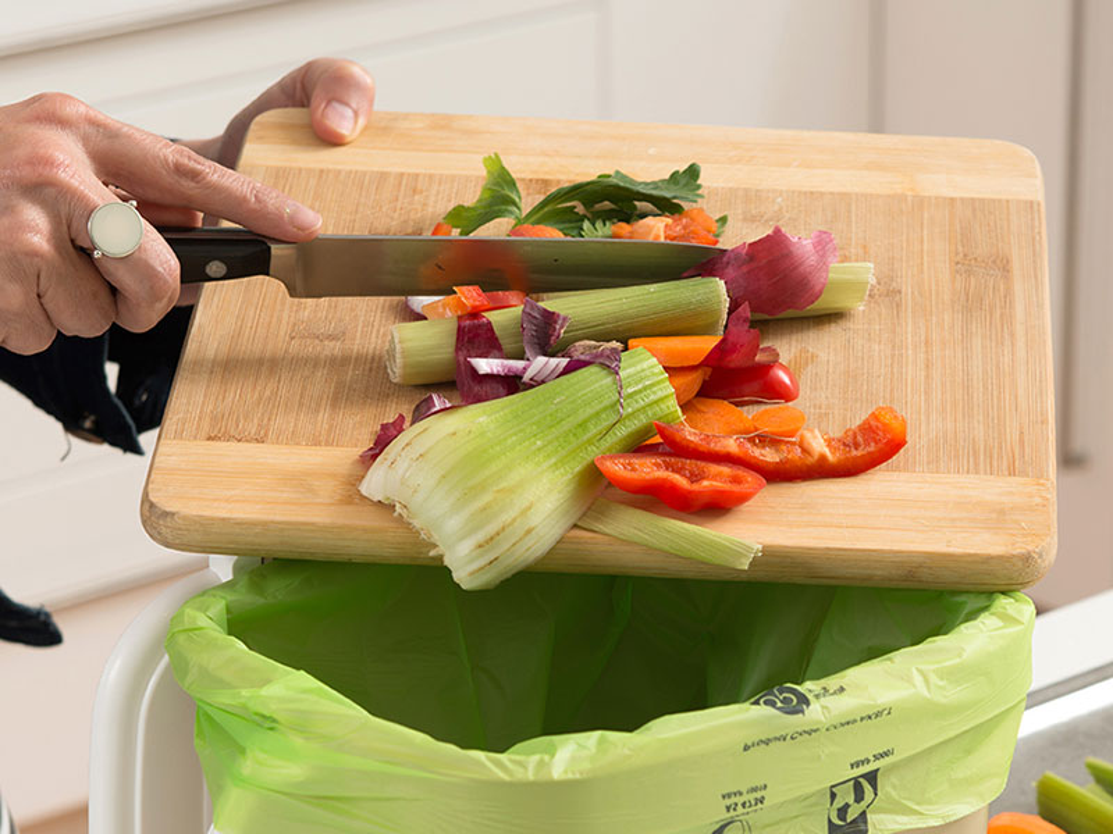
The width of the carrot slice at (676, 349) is 1.2 cm.
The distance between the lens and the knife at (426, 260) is 83.8 cm.
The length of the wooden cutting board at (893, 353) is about 35.1 cm.
